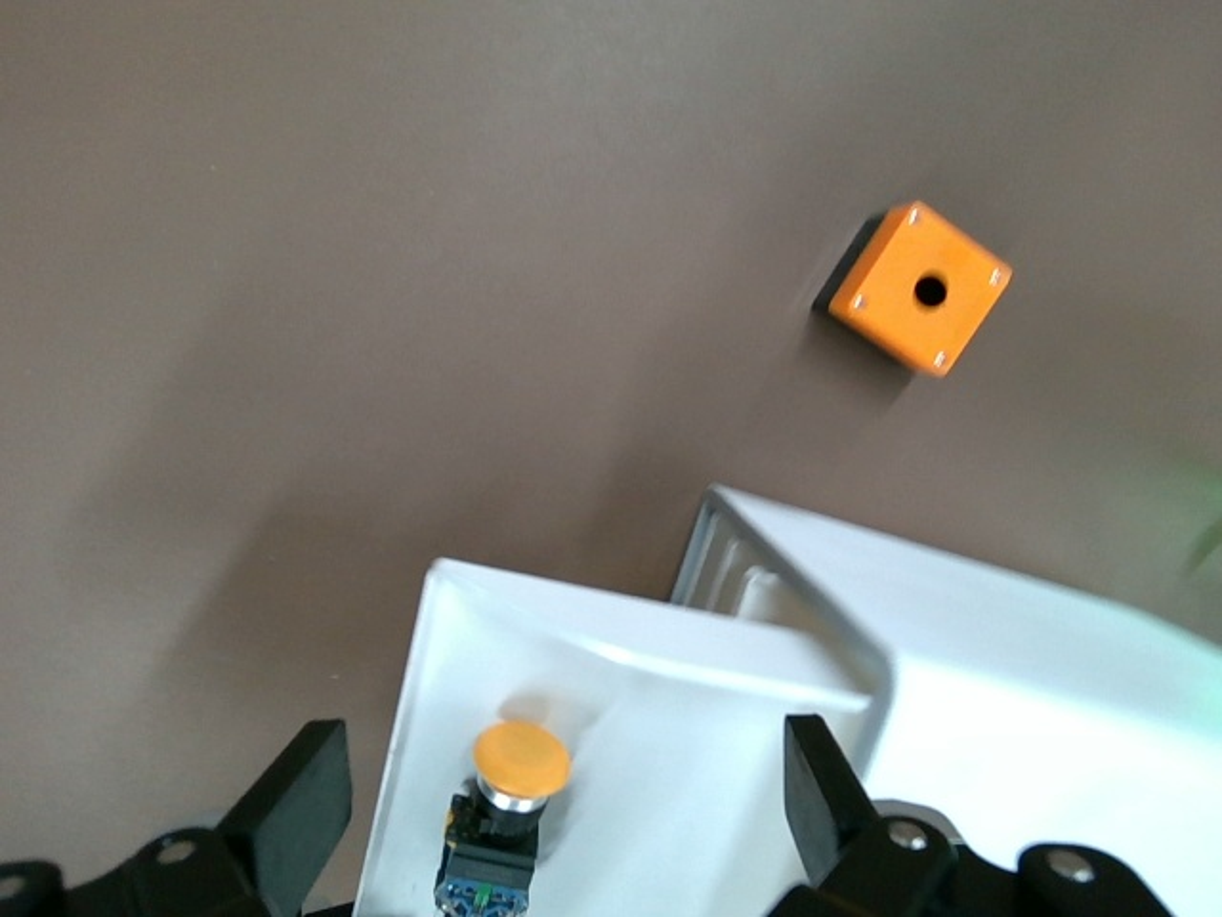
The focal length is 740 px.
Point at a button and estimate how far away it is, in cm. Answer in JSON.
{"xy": [518, 774], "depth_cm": 28.6}
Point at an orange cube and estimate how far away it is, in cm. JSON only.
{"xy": [917, 287], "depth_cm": 44.2}
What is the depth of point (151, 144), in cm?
43.2
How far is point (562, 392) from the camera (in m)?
0.49
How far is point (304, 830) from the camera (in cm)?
12.8
